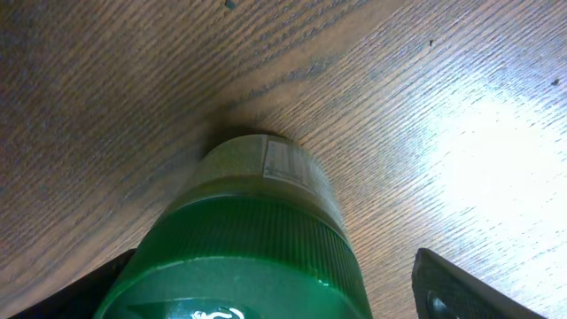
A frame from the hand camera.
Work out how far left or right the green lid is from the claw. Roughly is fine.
Left 8 mm.
